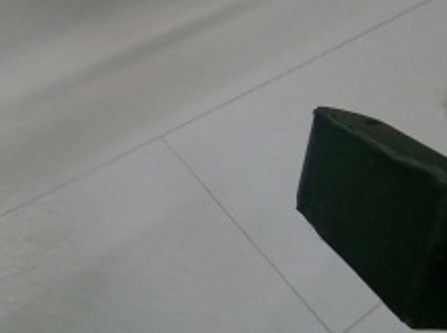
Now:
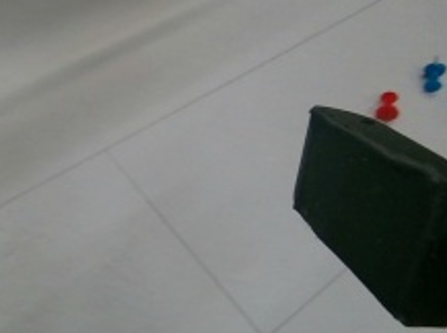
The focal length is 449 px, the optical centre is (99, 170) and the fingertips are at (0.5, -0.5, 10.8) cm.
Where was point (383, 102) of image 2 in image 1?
out of view
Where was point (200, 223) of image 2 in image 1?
[263, 213]
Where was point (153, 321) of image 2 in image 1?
[214, 314]
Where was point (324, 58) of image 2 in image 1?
[392, 48]
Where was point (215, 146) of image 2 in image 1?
[276, 136]
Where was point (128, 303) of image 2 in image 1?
[187, 294]
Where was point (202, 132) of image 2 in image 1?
[262, 121]
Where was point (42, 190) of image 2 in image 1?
[96, 175]
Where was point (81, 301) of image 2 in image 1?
[138, 289]
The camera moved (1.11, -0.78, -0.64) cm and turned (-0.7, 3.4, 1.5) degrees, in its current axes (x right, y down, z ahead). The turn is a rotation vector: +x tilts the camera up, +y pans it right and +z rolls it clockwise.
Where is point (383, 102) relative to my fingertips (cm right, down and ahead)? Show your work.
Match in image 1: out of view, so can't triangulate
Depth ≈ 20.9 cm
Right of the camera ≈ 13.4 cm
Down from the camera ≈ -3.2 cm
From the fingertips = (right, down, depth) − fingertips = (13.4, -3.2, 20.9) − (0.5, -0.5, 10.8) = (12.9, -2.7, 10.1) cm
Between the fingers? no
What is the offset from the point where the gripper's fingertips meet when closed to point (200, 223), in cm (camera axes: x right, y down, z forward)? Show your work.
Match in image 1: (263, 213)
Lens distortion: small
Corrected for the turn = (263, 213) rotated by (0.7, -3.4, -1.5) degrees = (234, 203)
Shift in x = 234 − 200 = 34 px
Pixels from centre = 234 − 99 = 135 px
Depth = (focal length × move right − pixels from centre × move ahead) / shift = (449 × 1.11 − 135 × (-0.64)) / 34 = (498.39 − (-86.4)) / 34 = 584.79 / 34 = 17.2 cm
Right of the camera = (x − centre x) × depth / focal length = (200 − 99) × 17.2 / 449 = 3.9 cm
Down from the camera = (y − centre y) × depth / focal length = (223 − 170) × 17.2 / 449 = 2.0 cm
From the fingertips = (right, down, depth) − fingertips = (3.9, 2.0, 17.2) − (0.5, -0.5, 10.8) = (3.4, 2.5, 6.4) cm
Between the fingers? no
